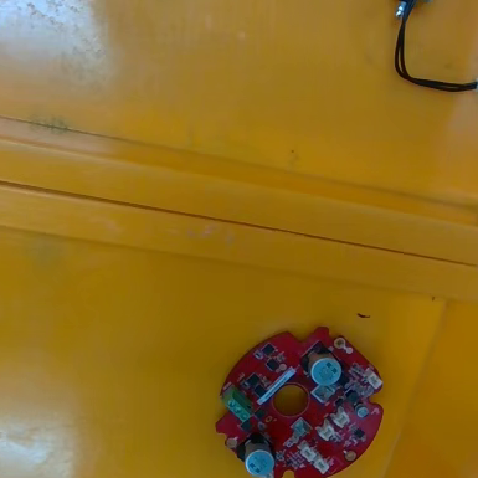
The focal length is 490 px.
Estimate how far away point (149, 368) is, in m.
0.27
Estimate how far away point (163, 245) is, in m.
0.18
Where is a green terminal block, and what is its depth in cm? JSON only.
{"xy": [234, 399], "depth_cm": 26.3}
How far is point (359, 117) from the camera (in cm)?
23.8
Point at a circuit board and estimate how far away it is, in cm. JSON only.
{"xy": [337, 419], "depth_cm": 27.4}
